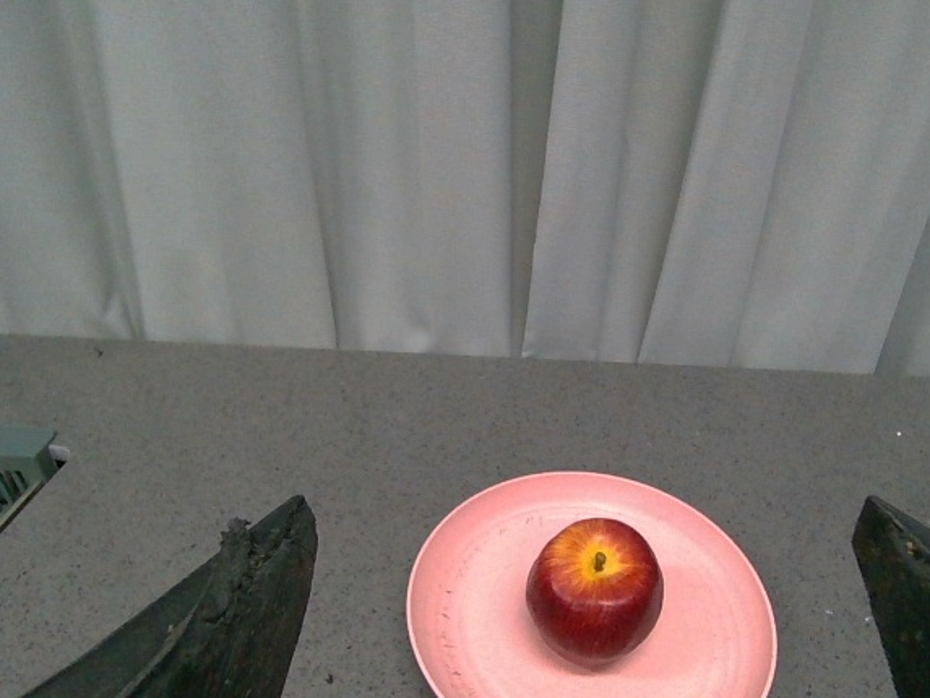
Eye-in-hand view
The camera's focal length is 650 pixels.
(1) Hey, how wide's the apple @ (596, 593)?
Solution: 7.9 cm
